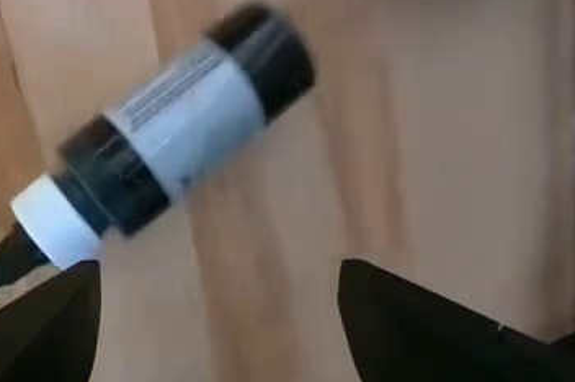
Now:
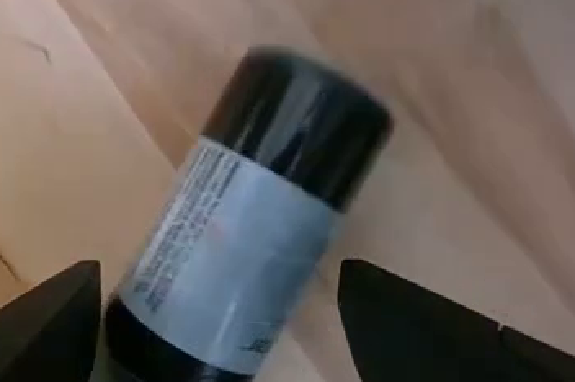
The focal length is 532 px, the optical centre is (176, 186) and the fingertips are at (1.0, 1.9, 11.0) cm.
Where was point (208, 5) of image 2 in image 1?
out of view
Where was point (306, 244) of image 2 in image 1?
[241, 129]
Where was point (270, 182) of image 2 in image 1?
[236, 81]
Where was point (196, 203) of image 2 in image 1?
[186, 73]
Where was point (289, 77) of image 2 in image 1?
[270, 23]
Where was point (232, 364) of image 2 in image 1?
[168, 187]
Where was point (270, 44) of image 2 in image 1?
[263, 2]
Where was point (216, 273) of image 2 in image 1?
[182, 123]
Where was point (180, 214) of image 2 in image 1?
[173, 76]
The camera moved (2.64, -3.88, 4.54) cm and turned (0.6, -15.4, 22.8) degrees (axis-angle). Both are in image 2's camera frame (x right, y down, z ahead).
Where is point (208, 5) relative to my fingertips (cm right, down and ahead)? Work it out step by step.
Match in image 1: out of view, so can't triangulate
Depth by eye ≈ 12.9 cm
Right of the camera = (x - centre x) × depth / focal length = (208 - 176) × 12.9 / 532 = 0.8 cm
Down from the camera = (y - centre y) × depth / focal length = (5 - 186) × 12.9 / 532 = -4.4 cm
From the fingertips = (right, down, depth) - fingertips = (0.8, -4.4, 12.9) - (1.0, 1.9, 11.0) = (-0.2, -6.3, 1.9) cm
Would closing now pinch that exact spot? no
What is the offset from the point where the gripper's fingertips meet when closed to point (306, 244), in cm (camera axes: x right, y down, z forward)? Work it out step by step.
Match in image 1: (241, 129)
Lens distortion: small
With the camera's turn undone = (241, 129) rotated by (-0.6, 15.4, -22.8) degrees = (362, 80)
Shift in y = 80 - 244 = -164 px
Pixels from centre = 80 - 186 = -106 px
Depth = (focal length × move down - pixels from centre × move ahead) / shift = (532 × (-3.88) - (-106) × 4.54) / (-164) = (-2064.16 - (-481.24)) / (-164) = -1582.92 / (-164) = 9.7 cm
Right of the camera = (x - centre x) × depth / focal length = (306 - 176) × 9.7 / 532 = 2.4 cm
Down from the camera = (y - centre y) × depth / focal length = (244 - 186) × 9.7 / 532 = 1.1 cm
From the fingertips = (right, down, depth) - fingertips = (2.4, 1.1, 9.7) - (1.0, 1.9, 11.0) = (1.4, -0.8, -1.3) cm
Would closing now pinch that exact spot? maybe
